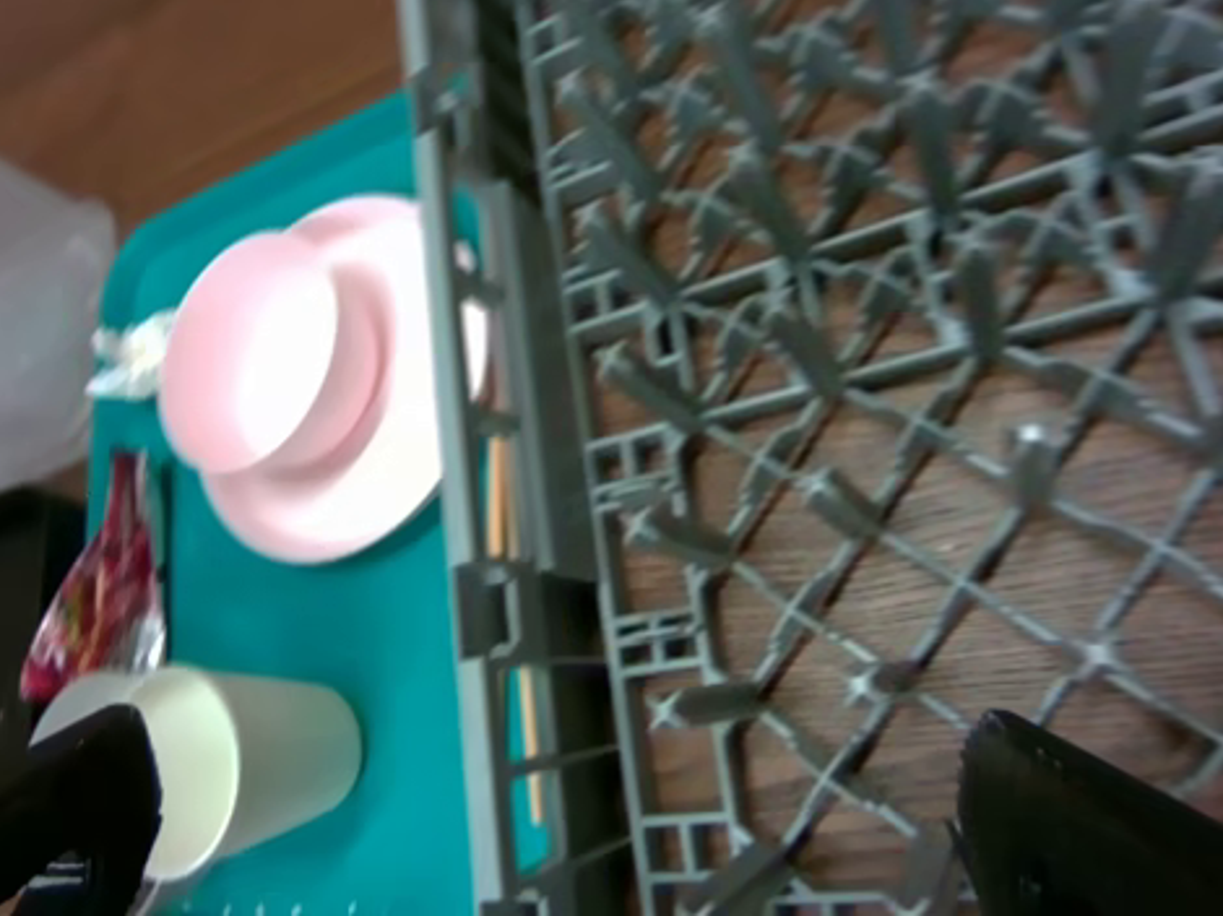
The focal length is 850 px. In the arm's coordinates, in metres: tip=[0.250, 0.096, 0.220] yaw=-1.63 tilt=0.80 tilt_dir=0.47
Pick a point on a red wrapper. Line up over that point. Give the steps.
Red wrapper: pixel (81, 584)
Where the gripper would land: (852, 686)
Offset right in the picture ≈ -0.380 m
Offset up in the picture ≈ 0.042 m
Picture right, in the arm's axes = (cos(yaw), sin(yaw)) = (cos(-1.63), sin(-1.63)) = (-0.059, -0.998)
Picture up, in the arm's axes = (-sin(yaw), cos(yaw)) = (0.998, -0.059)
Move = offset right · picture right + offset up · picture up = -0.380 · (-0.059, -0.998) + 0.042 · (0.998, -0.059) = (0.064, 0.377) m
New position = tip + move = (0.250, 0.096) + (0.064, 0.377) = (0.314, 0.473) m
Length of the move = √(0.064² + 0.377²) = 0.382 m
Lined up before the move (within 0.02 m)? 0.382 ≥ 0.02, so no
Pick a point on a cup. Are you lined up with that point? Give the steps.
Cup: pixel (238, 758)
Where the gripper would land: (852, 686)
Offset right in the picture ≈ -0.208 m
Offset up in the picture ≈ -0.029 m
Picture right, in the arm's axes = (cos(yaw), sin(yaw)) = (cos(-1.63), sin(-1.63)) = (-0.059, -0.998)
Picture up, in the arm's axes = (-sin(yaw), cos(yaw)) = (0.998, -0.059)
Move = offset right · picture right + offset up · picture up = -0.208 · (-0.059, -0.998) + (-0.029) · (0.998, -0.059) = (-0.017, 0.209) m
New position = tip + move = (0.250, 0.096) + (-0.017, 0.209) = (0.233, 0.305) m
Length of the move = √((-0.017)² + 0.209²) = 0.210 m
Lined up (within 0.02 m)? 0.210 ≥ 0.02, so no
